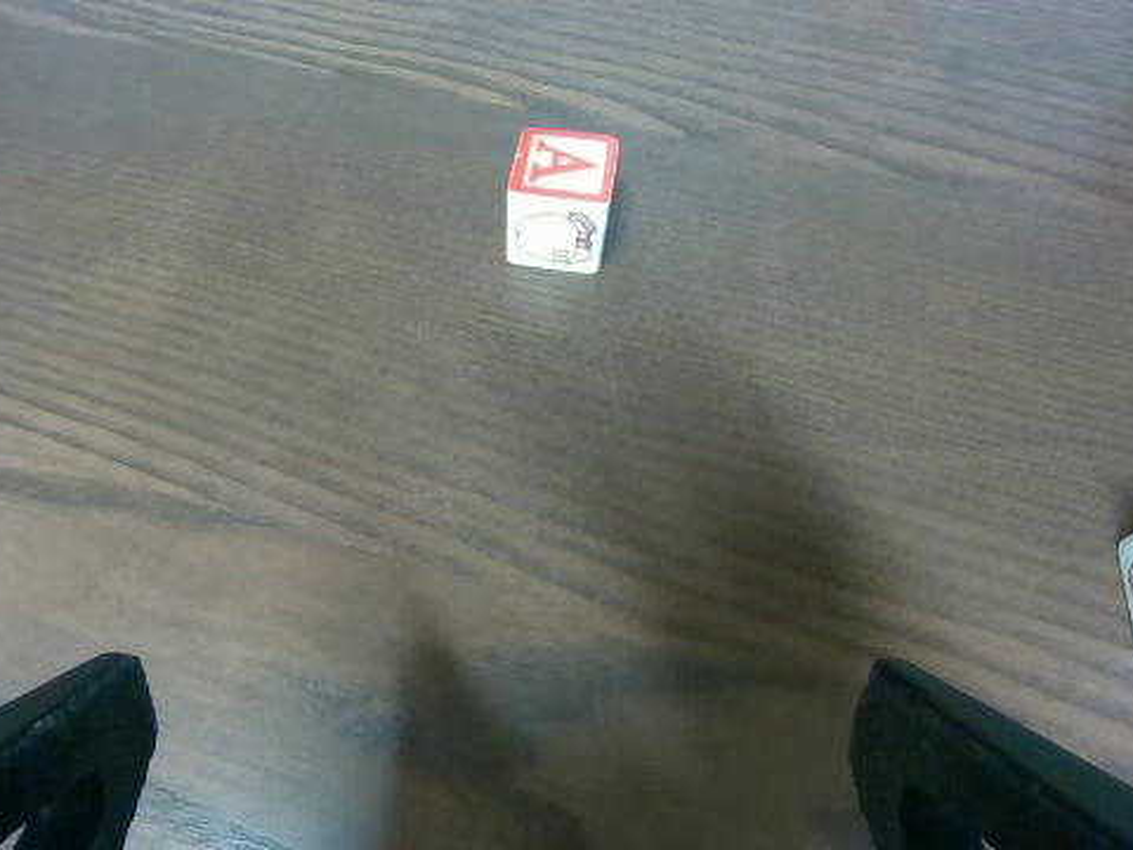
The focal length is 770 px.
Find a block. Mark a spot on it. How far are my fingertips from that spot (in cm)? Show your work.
Where the fingertips would meet: at (489, 698), depth ≈ 9.5 cm
Block: at (562, 180), depth ≈ 22.5 cm
Ahead = object depth − fingertip depth = 22.5 − 9.5 = 13.0 cm
Right of the fingertips ≈ 2.0 cm
Down from the fingertips ≈ -10.6 cm
Straight-line distance = √(ahead² + right² + down²) = √(13.0² + 2.0² + (-10.6)²) = 16.9 cm
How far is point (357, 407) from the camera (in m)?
0.221
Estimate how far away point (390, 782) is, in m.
0.171
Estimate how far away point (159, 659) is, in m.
0.186
